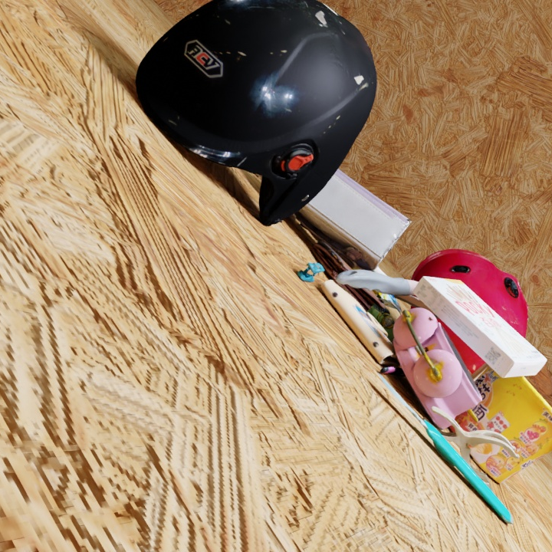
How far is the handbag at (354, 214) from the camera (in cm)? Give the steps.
Endpoints: (321, 189), (391, 248)
True size ≈ 13.7 cm
Apparent size = √((391 - 321)² + (248 - 189)²) = 92 px
Focal length ≈ 700 px
Depth = focal length × true size / apparent size = 700 × 13.7 / 92 = 104.2 cm
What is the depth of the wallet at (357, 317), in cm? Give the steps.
Endpoints: (327, 280), (393, 361)
True size ≈ 12.2 cm
Apparent size = √((393 - 327)² + (361 - 280)²) = 104 px
Depth = focal length × true size / apparent size = 700 × 12.2 / 104 = 82.1 cm
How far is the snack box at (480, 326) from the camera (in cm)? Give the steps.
Endpoints: (424, 276), (531, 375)
True size ≈ 17.2 cm
Apparent size = √((531 - 424)² + (375 - 276)²) = 146 px
Depth = focal length × true size / apparent size = 700 × 17.2 / 146 = 82.5 cm
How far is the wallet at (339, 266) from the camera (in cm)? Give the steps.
Endpoints: (315, 242), (379, 307)
True size ≈ 13.1 cm
Apparent size = √((379 - 315)² + (307 - 242)²) = 91 px
Depth = focal length × true size / apparent size = 700 × 13.1 / 91 = 100.8 cm
